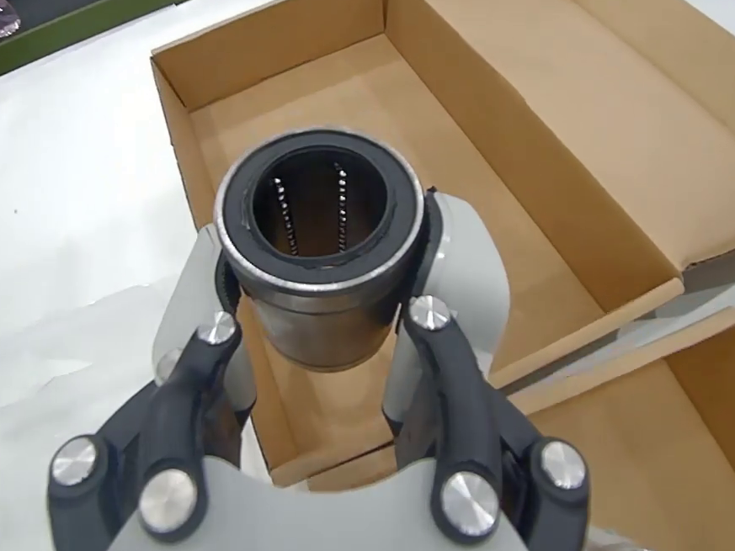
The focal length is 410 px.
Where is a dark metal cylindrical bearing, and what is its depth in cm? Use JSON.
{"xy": [319, 214], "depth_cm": 12.9}
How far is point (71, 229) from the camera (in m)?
0.33
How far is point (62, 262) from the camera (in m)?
0.32
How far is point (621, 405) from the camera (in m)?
0.21
